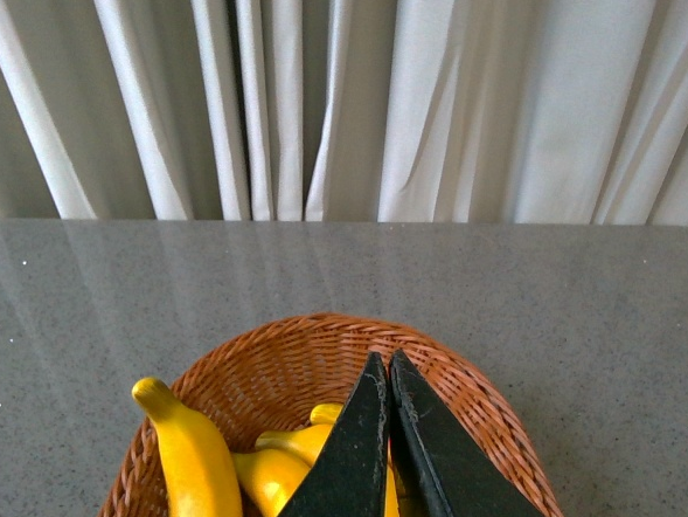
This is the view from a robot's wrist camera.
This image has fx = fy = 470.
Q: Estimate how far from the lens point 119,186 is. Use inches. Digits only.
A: 26
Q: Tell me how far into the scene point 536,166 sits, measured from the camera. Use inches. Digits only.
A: 23
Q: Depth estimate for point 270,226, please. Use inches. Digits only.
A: 25
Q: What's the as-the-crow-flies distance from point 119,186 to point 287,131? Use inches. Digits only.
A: 11
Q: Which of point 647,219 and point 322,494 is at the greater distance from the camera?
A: point 647,219
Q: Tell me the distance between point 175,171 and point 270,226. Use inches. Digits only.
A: 6
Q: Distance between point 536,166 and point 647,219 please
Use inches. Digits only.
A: 7
